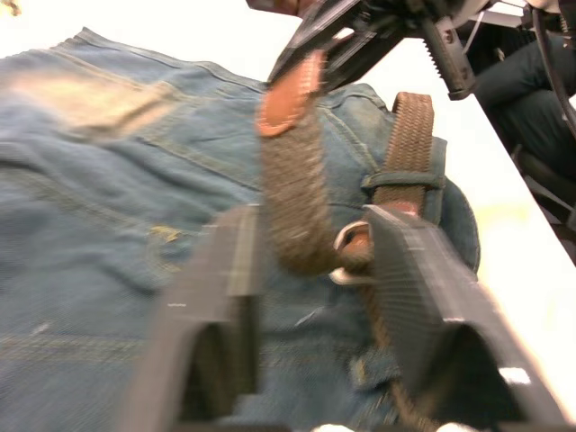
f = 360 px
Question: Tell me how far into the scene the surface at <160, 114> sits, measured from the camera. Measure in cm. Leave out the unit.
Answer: 35.8

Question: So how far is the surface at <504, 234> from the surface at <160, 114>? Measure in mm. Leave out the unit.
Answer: 339

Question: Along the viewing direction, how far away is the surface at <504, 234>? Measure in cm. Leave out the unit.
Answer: 30.5

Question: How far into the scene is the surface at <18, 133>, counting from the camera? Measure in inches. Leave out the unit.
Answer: 11.4

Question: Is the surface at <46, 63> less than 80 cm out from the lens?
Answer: yep

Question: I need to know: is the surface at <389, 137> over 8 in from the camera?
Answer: yep

